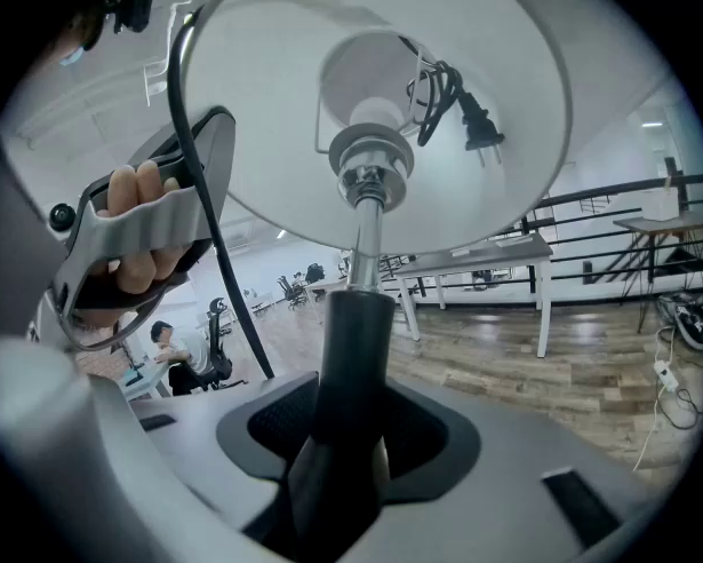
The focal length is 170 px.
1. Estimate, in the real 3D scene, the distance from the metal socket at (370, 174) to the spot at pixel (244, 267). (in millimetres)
5936 millimetres
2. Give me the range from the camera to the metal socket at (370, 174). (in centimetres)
9.6 centimetres
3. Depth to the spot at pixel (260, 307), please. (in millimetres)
5050 millimetres
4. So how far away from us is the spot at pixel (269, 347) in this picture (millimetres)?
2792 millimetres
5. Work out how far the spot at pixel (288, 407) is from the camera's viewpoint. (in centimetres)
6.8 centimetres
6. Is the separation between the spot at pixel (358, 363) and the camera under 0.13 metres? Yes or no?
Yes
